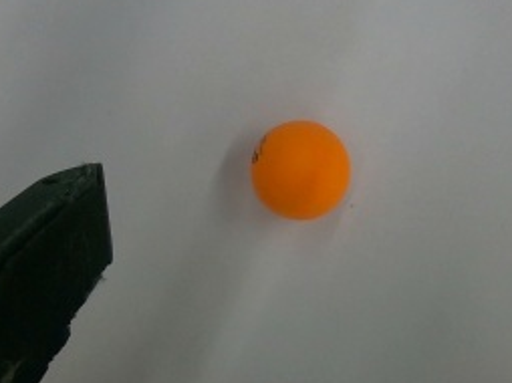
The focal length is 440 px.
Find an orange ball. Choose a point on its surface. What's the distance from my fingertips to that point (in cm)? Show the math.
Where the fingertips would meet: pixel (317, 180), depth ≈ 11.4 cm
Orange ball: pixel (299, 164), depth ≈ 16.6 cm
Forward = object depth - fingertip depth = 16.6 - 11.4 = 5.2 cm
Right of the fingertips ≈ -0.2 cm
Down from the fingertips ≈ -0.3 cm
Total distance = √(forward² + right² + down²) = √(5.2² + (-0.2)² + (-0.3)²) = 5.2 cm
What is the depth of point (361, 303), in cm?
20.2
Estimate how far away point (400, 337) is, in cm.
20.2
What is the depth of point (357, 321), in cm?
20.2
